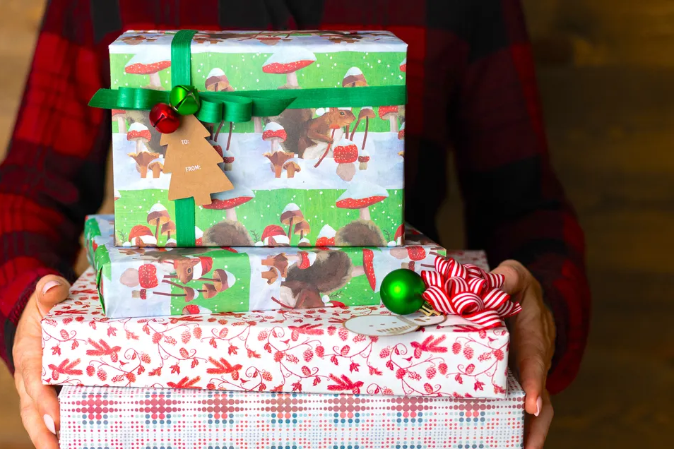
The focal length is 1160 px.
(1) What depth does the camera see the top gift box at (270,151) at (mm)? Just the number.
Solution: 898
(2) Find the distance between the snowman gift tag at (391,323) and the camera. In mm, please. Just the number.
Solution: 870
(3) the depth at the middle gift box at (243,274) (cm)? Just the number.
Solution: 89.0
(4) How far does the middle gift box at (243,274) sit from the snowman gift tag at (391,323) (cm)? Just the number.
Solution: 11.8
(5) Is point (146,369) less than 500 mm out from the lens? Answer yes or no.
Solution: No
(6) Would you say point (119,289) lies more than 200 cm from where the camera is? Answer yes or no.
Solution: No
